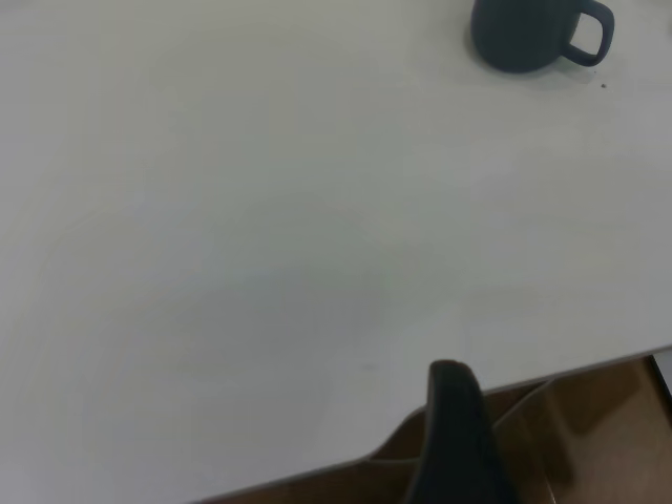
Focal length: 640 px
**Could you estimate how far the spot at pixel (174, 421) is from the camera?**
17.9 in.

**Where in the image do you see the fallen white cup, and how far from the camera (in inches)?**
The camera can't see the fallen white cup from here.

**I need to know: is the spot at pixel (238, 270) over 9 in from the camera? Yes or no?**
yes

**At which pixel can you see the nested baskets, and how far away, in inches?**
I don't see the nested baskets anywhere in the frame.

